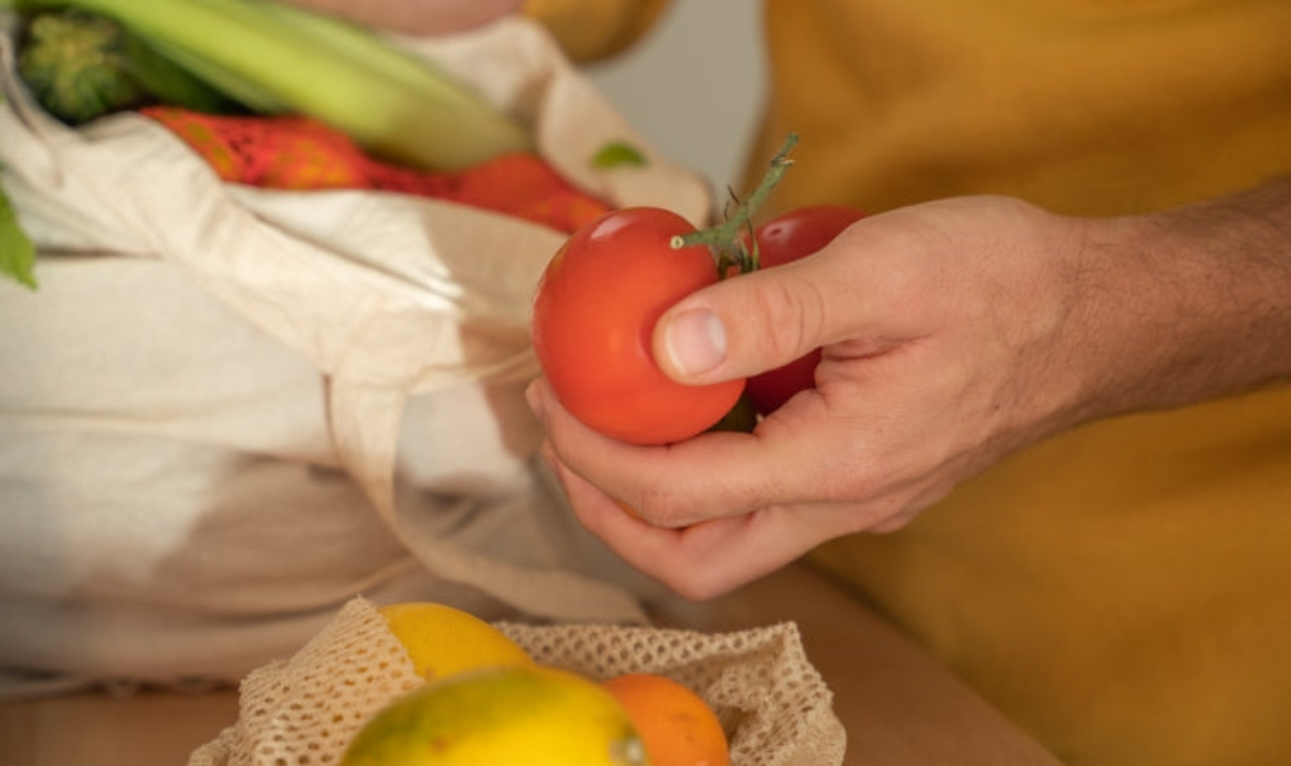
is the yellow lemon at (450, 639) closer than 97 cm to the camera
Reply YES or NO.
YES.
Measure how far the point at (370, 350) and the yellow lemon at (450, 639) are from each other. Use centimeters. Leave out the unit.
15.3
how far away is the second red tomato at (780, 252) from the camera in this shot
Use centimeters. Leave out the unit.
60.2
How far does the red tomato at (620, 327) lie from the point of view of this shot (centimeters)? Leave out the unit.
52.6
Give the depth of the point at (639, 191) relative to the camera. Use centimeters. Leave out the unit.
72.2
